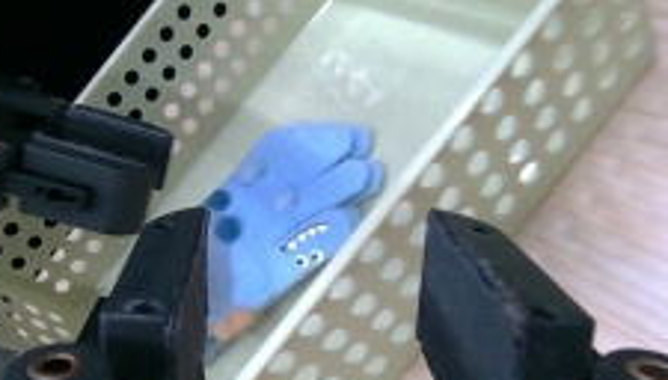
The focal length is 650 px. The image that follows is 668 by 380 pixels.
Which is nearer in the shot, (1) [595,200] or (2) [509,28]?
(1) [595,200]

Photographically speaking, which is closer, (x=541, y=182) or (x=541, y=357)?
(x=541, y=357)

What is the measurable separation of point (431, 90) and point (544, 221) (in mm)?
91

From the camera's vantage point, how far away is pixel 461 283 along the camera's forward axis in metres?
0.089

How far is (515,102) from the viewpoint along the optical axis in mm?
216

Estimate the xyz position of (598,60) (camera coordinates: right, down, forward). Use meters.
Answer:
(0.092, -0.045, 0.241)

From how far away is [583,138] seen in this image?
25.9 centimetres

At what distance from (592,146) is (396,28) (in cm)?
13.0

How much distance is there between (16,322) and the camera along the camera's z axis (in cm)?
31.4

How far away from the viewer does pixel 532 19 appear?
0.200 meters

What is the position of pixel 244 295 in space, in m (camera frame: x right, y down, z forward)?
(-0.040, 0.047, 0.286)

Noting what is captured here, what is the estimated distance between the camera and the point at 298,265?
0.284m

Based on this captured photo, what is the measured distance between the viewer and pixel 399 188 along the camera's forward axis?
0.634 ft

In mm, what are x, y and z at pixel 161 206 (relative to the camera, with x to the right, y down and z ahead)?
(-106, 10, 386)

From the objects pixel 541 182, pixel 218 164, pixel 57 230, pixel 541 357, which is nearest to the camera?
pixel 541 357

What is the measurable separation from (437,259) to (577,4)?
149mm

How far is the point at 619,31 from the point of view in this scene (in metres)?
0.240

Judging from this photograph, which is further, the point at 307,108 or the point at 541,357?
the point at 307,108

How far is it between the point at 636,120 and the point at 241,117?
210 millimetres

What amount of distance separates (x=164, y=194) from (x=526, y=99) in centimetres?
23.5

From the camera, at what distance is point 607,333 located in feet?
0.746

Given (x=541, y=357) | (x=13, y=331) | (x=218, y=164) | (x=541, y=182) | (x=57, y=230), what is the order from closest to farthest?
1. (x=541, y=357)
2. (x=541, y=182)
3. (x=13, y=331)
4. (x=57, y=230)
5. (x=218, y=164)
